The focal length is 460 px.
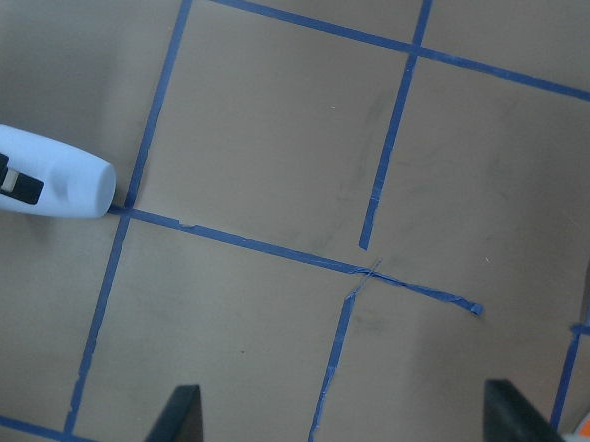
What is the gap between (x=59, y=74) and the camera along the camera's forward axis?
0.488m

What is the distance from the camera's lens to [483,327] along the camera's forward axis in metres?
0.478

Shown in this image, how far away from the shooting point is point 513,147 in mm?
483

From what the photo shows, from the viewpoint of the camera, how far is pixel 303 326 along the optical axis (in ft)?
1.572

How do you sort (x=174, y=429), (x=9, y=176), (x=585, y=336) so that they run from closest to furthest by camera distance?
(x=174, y=429), (x=9, y=176), (x=585, y=336)

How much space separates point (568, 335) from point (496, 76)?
0.281 metres

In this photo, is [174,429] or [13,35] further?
[13,35]

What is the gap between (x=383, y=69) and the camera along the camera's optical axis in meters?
0.486

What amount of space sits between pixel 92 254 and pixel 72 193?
0.083 metres

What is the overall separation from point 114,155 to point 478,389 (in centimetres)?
44.9

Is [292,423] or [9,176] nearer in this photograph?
[9,176]

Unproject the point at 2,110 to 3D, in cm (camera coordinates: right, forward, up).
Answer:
(-30.4, 48.8, 11.5)

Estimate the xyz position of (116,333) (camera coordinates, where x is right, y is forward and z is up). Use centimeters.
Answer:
(-18.4, 48.1, -11.6)

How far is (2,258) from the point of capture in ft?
1.588

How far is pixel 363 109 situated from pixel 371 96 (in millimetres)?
16

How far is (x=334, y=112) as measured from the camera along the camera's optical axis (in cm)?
48.5

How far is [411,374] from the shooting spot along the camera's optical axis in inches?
18.78

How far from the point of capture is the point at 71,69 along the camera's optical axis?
0.488 metres

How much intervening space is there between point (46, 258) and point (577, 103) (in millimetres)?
578

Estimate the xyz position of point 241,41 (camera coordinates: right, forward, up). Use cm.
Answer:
(-5.6, 48.8, 18.7)

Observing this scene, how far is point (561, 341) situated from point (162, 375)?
0.416 metres

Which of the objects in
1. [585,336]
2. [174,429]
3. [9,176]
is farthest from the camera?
[585,336]
